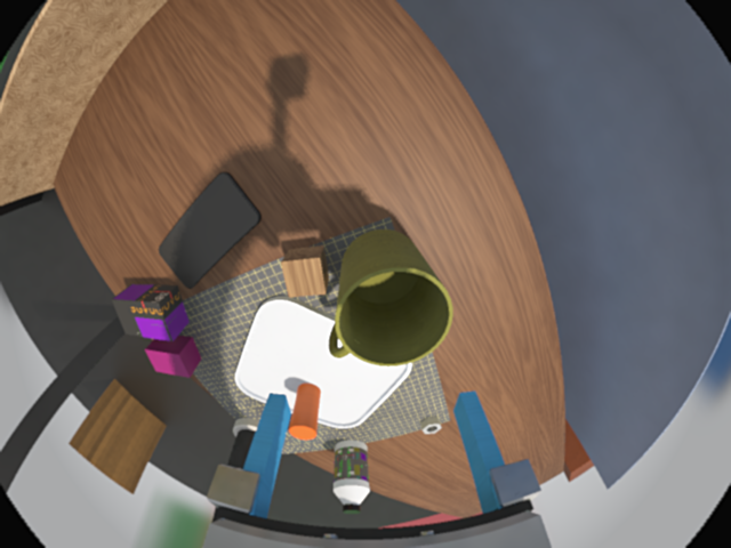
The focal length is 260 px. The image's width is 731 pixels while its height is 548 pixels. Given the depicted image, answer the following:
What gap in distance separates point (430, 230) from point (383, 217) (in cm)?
5.4

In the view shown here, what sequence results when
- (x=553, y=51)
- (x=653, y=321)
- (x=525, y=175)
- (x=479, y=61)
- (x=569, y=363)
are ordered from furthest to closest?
(x=569, y=363)
(x=525, y=175)
(x=479, y=61)
(x=653, y=321)
(x=553, y=51)

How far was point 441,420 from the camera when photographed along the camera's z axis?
421mm

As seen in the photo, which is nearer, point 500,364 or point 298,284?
point 298,284

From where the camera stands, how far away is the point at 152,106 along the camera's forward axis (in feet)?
0.65

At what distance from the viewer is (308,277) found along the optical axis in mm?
252

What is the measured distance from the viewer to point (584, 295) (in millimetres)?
460

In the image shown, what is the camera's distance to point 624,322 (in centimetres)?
32.8

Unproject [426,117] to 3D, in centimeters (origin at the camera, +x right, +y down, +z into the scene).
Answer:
(6.2, -16.0, 22.9)

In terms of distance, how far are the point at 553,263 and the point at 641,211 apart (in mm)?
377

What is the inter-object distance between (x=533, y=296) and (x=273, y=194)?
0.36 meters

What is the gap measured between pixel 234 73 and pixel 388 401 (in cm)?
49.3

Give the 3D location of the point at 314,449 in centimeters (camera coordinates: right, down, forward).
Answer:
(-10.5, 36.2, 45.0)

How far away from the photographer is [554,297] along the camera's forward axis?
0.64 metres

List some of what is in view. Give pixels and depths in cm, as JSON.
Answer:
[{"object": "cube", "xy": [305, 271], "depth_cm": 24.9}, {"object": "box", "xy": [151, 311], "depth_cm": 25.1}, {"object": "cylinder", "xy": [305, 411], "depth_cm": 31.0}, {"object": "tray", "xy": [305, 357], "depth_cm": 33.9}, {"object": "phone", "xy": [209, 230], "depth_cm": 25.8}, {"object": "nut", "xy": [430, 422], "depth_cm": 40.1}]

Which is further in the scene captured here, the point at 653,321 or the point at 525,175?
the point at 525,175

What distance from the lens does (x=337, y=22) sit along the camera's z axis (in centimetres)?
18.1

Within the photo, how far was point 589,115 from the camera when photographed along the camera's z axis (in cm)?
20.3
